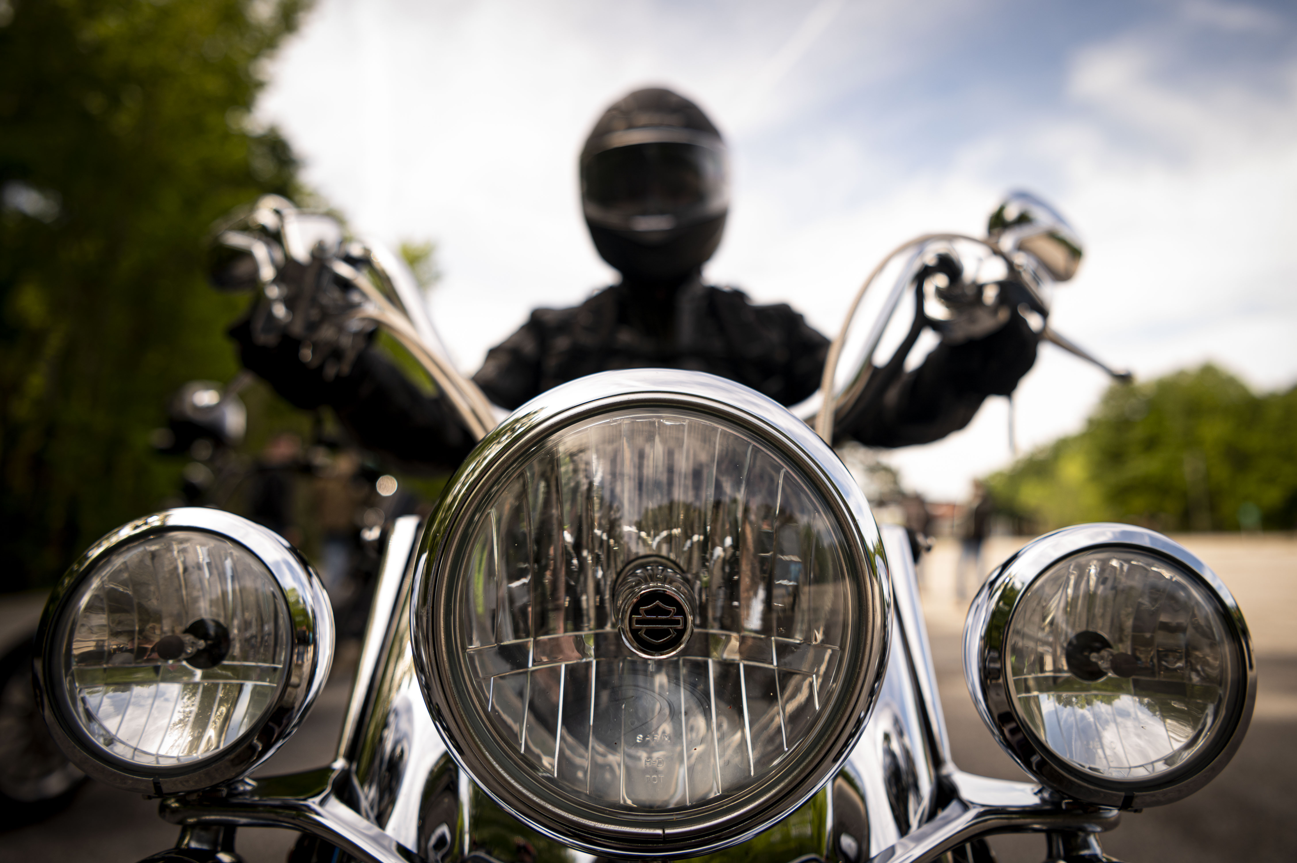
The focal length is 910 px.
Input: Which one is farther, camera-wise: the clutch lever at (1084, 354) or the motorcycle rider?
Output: the motorcycle rider
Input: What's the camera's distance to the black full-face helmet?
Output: about 4.3 feet
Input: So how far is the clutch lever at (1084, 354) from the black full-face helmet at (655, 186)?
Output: about 2.1 feet
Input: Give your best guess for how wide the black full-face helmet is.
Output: about 0.9 feet
